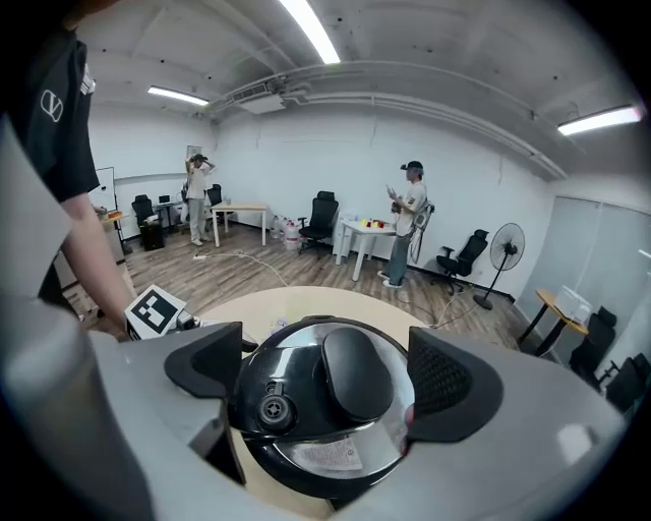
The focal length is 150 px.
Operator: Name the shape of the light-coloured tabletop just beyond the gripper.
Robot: Round
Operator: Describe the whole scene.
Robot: A wide fisheye view shows a white-walled room with a wood-look floor, several desks, black office chairs and a standing fan. Two people in caps stand further back, and part of another person in dark clothes is at the left edge. In the foreground, a gripper with black fingertips is positioned over a rounded black and silver object on a pale table.
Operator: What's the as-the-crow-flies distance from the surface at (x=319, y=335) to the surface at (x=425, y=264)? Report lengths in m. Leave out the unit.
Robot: 3.3
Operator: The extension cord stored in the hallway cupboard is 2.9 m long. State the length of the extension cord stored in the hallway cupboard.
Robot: The extension cord is 2.9 m long.
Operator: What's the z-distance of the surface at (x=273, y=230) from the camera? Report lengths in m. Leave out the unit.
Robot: 3.7
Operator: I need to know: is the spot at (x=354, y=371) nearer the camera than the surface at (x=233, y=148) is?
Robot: Yes.
